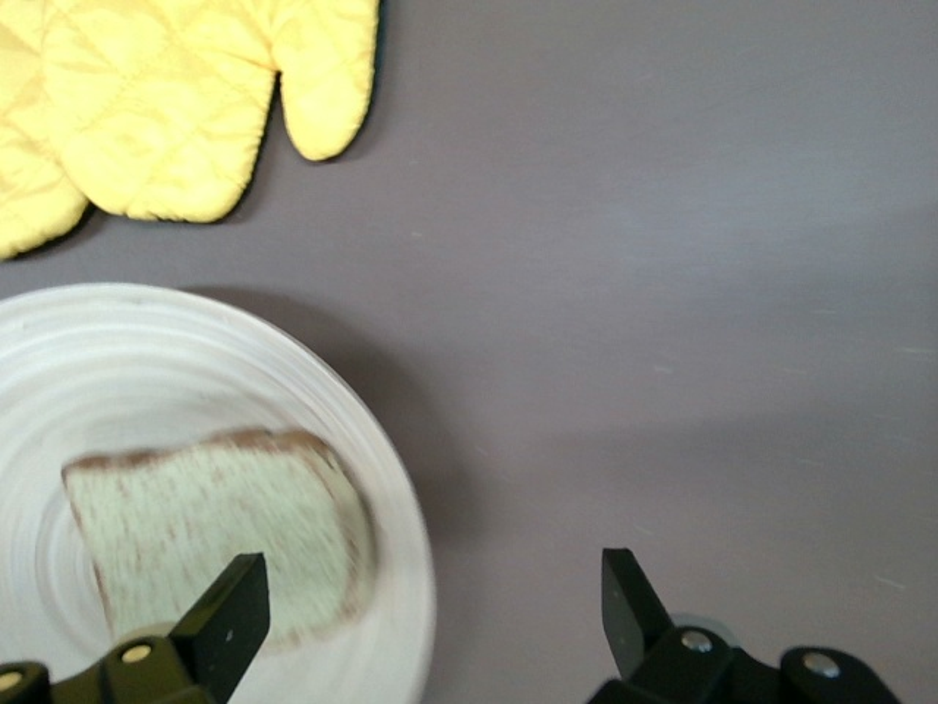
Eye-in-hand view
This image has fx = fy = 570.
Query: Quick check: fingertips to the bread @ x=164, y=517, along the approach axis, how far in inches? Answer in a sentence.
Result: For the fingertips to be even with the bread @ x=164, y=517, the arm must advance 4.1 in.
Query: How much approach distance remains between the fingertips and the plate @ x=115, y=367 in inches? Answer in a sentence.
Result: Measured along the approach axis, the fingertips are short of the plate @ x=115, y=367 by 4.5 in.
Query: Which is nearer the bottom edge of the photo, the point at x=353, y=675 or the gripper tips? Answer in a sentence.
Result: The point at x=353, y=675 is closer to the bottom edge than the gripper tips.
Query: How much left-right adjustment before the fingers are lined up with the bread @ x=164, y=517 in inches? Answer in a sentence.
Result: For the fingers to line up with the bread @ x=164, y=517, the hand should shift 5.3 in left.
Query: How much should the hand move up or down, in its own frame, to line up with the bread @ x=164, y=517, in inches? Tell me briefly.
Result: Shift 1.2 in down.
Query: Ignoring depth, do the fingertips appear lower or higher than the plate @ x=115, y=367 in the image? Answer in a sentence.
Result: In the image, the fingertips appear lower than the plate @ x=115, y=367.
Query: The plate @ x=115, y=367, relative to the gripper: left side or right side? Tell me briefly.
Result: The plate @ x=115, y=367 is positioned to the gripper's left.
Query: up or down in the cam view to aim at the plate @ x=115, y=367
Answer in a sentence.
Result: To aim directly at the plate @ x=115, y=367, the end effector must shift, in its own camera frame, up.
